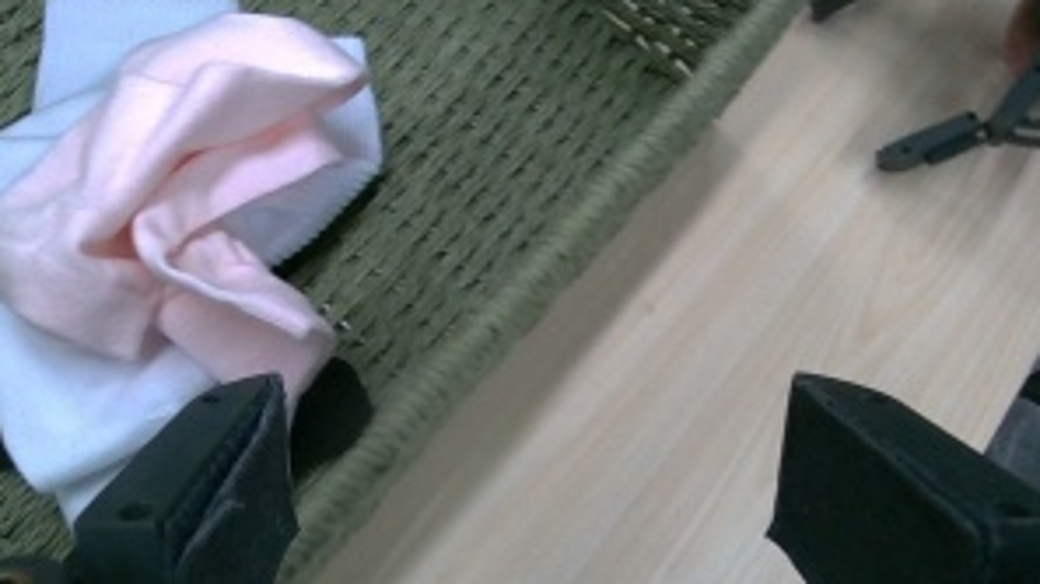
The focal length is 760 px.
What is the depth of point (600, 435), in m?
0.29
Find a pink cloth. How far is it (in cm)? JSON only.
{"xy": [120, 264], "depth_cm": 20.9}
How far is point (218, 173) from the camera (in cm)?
22.4
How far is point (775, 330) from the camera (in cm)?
32.0
